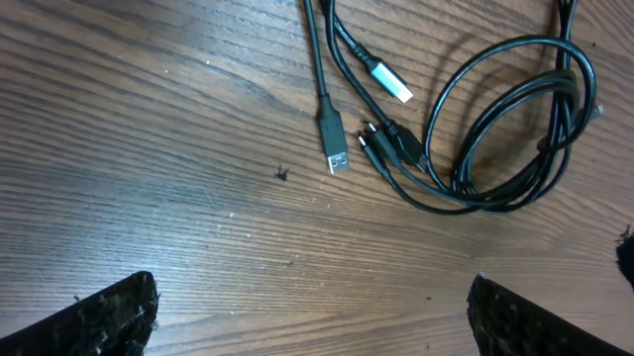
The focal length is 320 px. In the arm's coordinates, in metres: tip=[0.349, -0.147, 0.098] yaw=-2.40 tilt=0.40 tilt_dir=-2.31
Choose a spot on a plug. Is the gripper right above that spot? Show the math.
Plug: at (331, 125)
Spot straight below the gripper: (245, 165)
Gap right in the image ≈ 0.050 m
Gap up in the image ≈ 0.021 m
Image right, in the arm's axes = (cos(yaw), sin(yaw)) = (cos(-2.40), sin(-2.40)) = (-0.737, -0.675)
Image up, in the arm's axes = (-sin(yaw), cos(yaw)) = (0.675, -0.737)
Move = gap right × image right + gap up × image up = 0.050 × (-0.737, -0.675) + 0.021 × (0.675, -0.737) = (-0.023, -0.049) m
Goal = tip + move = (0.349, -0.147) + (-0.023, -0.049) = (0.326, -0.196) m
Distance to move = √((-0.023)² + (-0.049)²) = 0.054 m
Lined up (within 0.02 m)? 0.054 ≥ 0.02, so no
